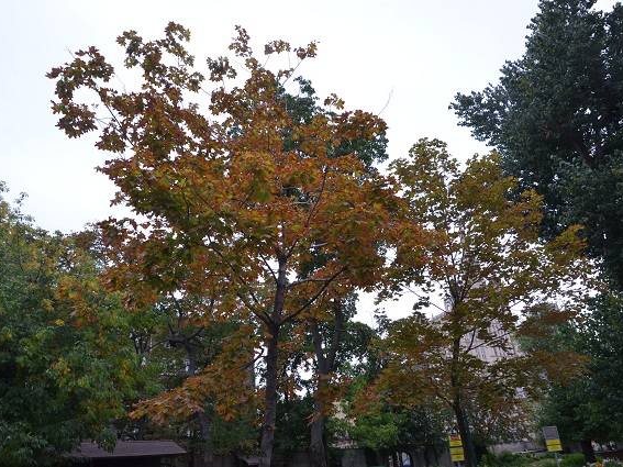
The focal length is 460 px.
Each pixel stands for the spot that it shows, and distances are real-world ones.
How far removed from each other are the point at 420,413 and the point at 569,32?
86.1 ft

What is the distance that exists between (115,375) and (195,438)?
18.9 m

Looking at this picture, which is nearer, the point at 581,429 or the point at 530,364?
the point at 530,364

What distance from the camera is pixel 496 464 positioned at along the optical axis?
3372cm

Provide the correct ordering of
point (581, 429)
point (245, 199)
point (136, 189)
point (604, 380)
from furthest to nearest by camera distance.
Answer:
point (581, 429) > point (604, 380) > point (245, 199) > point (136, 189)

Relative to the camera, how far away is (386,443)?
30154 millimetres

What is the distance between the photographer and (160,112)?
21.5 ft

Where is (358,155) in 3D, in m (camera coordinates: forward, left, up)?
(19.57, -1.99, 3.29)

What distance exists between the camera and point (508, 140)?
1828 cm

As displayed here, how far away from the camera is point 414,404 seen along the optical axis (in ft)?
39.5

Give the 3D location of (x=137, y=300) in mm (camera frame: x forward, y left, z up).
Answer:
(6377, 2391, -922)

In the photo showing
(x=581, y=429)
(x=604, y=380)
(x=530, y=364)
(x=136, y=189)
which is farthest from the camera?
(x=581, y=429)

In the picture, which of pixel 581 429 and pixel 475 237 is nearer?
pixel 475 237

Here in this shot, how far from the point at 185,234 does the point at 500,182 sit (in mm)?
9165

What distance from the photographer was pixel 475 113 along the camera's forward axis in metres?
20.6

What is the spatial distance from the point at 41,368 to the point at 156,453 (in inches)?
415

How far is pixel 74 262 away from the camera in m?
14.9

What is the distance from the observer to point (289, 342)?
828 centimetres

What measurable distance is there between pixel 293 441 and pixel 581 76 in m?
25.7

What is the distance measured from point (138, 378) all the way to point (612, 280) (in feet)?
49.8

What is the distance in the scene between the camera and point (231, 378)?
6.85 metres

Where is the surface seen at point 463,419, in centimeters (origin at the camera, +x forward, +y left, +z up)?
(1185, -387, -474)

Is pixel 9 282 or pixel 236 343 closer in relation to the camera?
pixel 236 343
